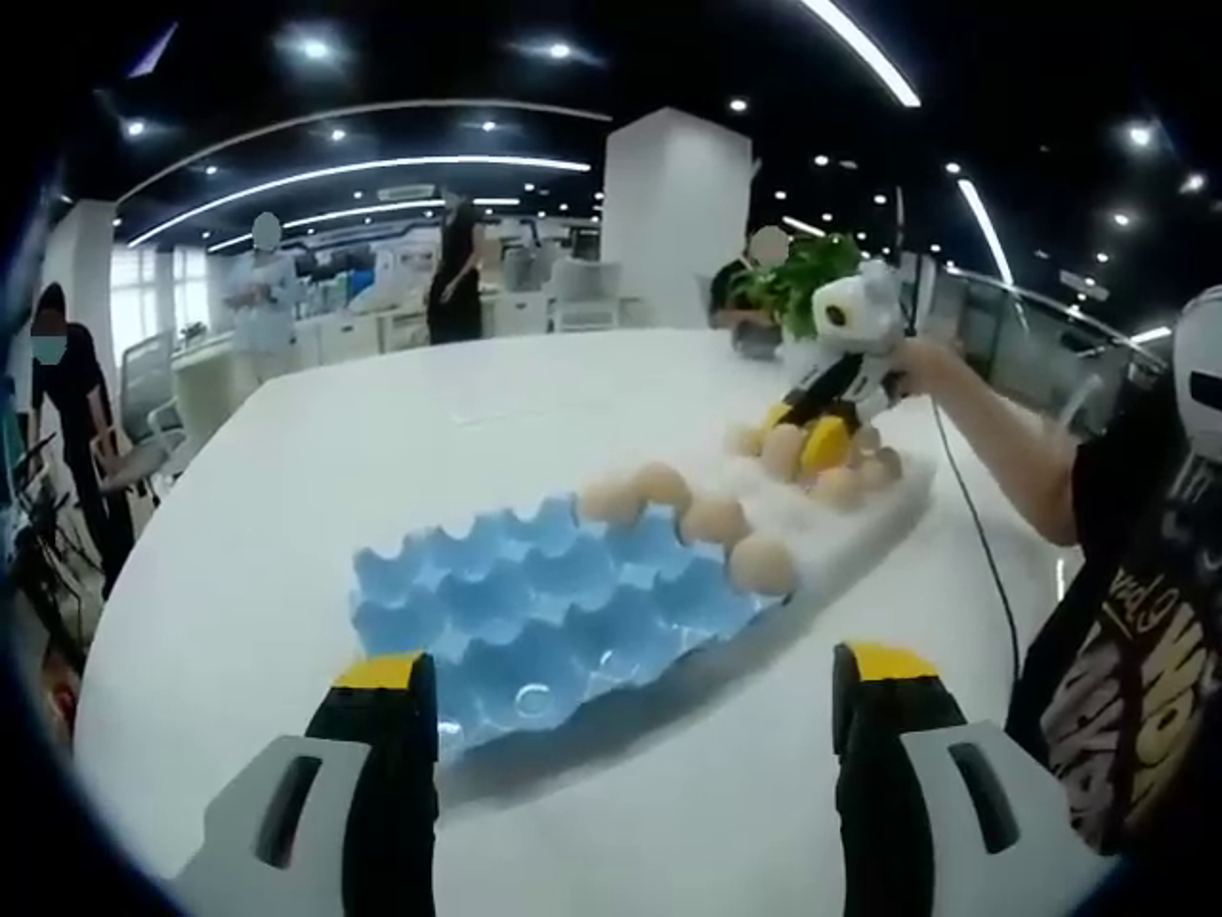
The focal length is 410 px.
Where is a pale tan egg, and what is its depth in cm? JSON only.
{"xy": [715, 520], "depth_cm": 23.4}
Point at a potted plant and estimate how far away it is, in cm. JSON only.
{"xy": [821, 258], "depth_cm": 70.4}
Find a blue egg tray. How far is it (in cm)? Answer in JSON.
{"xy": [545, 612], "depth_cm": 17.0}
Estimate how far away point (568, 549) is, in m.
0.222
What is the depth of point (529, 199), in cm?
379.3
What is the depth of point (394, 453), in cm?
38.8
